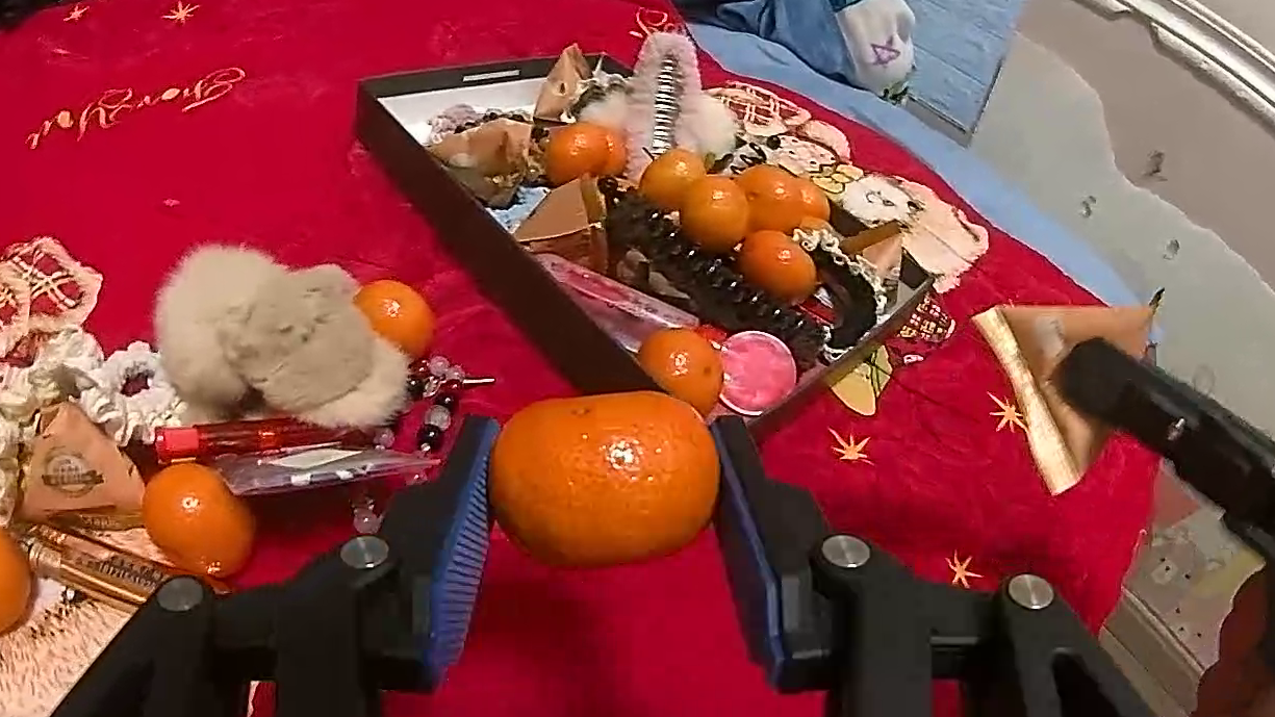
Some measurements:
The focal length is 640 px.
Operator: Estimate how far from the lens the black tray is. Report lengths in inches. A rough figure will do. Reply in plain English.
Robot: The z-distance from the camera to the black tray is 11 inches.
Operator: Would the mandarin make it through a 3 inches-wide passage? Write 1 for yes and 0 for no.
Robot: 1
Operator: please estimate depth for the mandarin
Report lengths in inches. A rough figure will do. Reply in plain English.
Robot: The estimated depth of the mandarin from the camera is 4 inches.
